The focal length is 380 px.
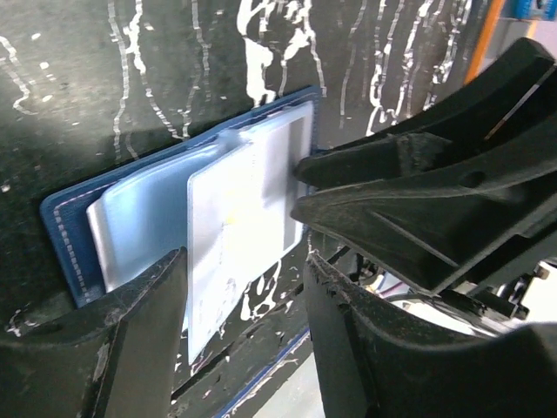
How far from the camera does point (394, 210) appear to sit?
0.177 m

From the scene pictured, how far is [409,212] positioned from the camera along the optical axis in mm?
176

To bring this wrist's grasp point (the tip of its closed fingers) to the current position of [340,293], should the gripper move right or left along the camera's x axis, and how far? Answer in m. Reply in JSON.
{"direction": "right", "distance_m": 0.030}

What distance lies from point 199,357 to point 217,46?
181mm

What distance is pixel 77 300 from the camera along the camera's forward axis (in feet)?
0.448

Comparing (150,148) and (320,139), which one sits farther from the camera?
(320,139)

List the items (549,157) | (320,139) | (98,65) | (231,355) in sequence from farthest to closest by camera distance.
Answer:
(231,355) > (320,139) > (549,157) > (98,65)

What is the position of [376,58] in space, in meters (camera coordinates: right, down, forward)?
(0.067, -0.104, 0.266)

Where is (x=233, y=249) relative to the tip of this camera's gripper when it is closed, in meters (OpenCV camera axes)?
(-0.008, 0.001, 0.036)

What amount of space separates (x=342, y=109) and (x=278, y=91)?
75 mm

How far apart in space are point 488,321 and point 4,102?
0.461 meters

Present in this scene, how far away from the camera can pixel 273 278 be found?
0.902 ft

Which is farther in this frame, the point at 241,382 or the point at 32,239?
the point at 241,382

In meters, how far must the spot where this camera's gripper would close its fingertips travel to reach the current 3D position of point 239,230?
0.038

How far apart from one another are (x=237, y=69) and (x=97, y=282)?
0.106 m

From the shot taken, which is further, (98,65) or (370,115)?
(370,115)

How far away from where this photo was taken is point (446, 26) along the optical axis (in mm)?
354

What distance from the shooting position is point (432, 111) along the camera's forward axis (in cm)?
19.2

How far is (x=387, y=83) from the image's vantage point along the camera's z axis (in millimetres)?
297

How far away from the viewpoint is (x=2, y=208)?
10.6cm

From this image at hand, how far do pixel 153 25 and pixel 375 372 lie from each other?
122mm

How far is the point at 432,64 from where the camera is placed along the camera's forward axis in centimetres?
36.0

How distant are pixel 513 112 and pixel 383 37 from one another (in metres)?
0.113

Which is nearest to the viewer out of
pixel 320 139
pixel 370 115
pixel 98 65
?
pixel 98 65

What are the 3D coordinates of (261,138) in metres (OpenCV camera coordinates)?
(-0.008, -0.033, 0.176)

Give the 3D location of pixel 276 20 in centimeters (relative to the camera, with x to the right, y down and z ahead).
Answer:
(-0.1, -8.5, 17.1)

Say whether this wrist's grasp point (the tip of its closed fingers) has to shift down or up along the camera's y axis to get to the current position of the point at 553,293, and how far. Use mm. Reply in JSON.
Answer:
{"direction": "down", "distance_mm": 64}
